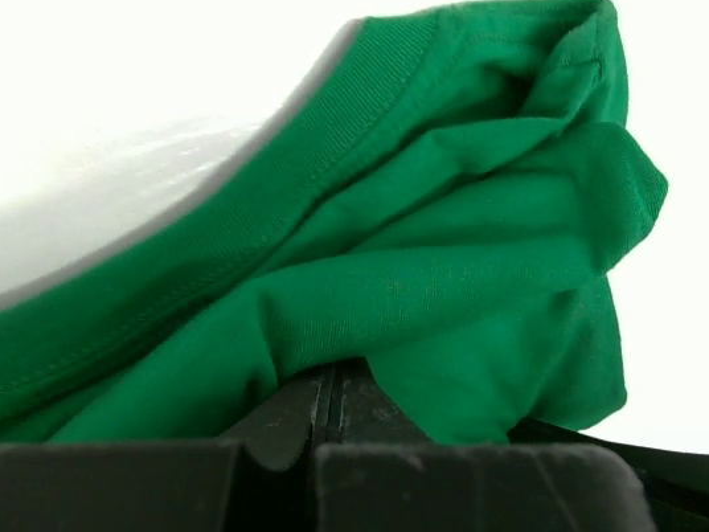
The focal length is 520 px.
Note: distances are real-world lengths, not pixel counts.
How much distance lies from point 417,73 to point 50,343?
110 mm

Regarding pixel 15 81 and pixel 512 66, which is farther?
pixel 512 66

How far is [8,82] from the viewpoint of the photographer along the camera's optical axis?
94mm

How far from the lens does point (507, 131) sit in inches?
5.71

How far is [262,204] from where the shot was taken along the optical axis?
126 millimetres

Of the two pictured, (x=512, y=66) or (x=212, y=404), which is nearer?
(x=212, y=404)

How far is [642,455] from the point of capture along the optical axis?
169 millimetres

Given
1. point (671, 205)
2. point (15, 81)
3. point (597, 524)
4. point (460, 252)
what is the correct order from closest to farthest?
point (597, 524)
point (15, 81)
point (460, 252)
point (671, 205)

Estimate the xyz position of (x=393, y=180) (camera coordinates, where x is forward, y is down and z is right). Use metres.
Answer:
(0.140, -0.023, 0.011)

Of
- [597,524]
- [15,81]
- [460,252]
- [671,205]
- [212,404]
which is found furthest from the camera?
[671,205]

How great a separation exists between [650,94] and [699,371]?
0.263 meters

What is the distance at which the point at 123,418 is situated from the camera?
11.0 cm

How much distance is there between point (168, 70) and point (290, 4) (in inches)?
1.24

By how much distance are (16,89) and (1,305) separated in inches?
1.67

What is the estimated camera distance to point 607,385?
22.1 cm

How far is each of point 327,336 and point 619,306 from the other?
0.200 meters

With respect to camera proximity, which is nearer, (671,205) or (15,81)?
(15,81)

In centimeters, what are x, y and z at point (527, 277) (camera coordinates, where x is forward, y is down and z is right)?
(14.9, 0.3, 5.0)

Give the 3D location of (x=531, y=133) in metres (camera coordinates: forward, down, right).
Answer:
(0.147, -0.038, 0.050)

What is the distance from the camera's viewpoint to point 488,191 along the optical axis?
0.149 metres

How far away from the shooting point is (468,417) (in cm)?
19.1

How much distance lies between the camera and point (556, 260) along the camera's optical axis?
0.153m
